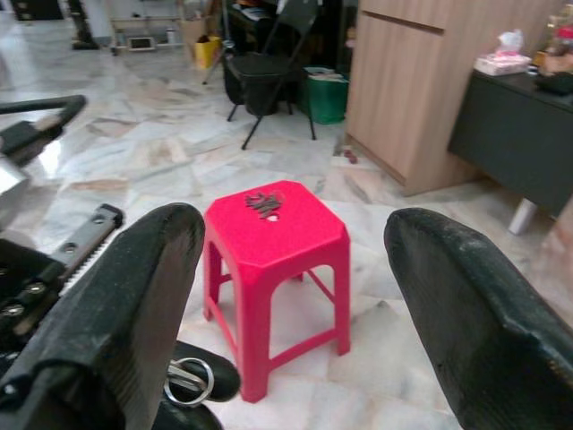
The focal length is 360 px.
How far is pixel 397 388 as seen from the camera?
0.94m

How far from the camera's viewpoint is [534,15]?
131.9 centimetres

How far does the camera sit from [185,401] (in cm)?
13.1

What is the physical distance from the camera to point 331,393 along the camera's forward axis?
3.018 feet

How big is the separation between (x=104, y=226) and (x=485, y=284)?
0.516ft

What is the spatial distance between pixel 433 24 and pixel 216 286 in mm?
1179

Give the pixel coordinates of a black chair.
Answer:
(269, 67)

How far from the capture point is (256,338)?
31.08 inches

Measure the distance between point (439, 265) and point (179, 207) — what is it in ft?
0.21

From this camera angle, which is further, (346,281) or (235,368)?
(346,281)

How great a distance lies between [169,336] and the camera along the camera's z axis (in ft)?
0.24

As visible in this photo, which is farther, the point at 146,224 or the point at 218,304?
the point at 218,304

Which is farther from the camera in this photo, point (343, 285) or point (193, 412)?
point (343, 285)

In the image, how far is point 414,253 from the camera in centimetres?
8.6

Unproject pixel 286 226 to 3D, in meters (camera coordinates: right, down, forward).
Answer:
(-0.001, 0.037, 0.801)

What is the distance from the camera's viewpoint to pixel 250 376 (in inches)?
33.36

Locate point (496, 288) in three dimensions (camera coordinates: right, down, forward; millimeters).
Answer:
(36, 14, 61)

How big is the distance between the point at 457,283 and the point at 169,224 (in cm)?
6.1
